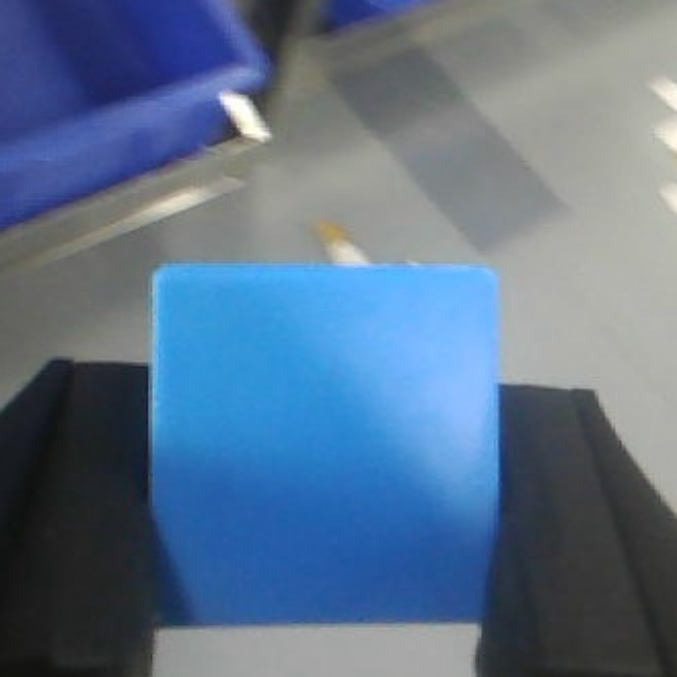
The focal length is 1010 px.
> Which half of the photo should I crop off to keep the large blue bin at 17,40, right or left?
right
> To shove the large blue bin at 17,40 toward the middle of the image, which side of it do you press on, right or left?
left
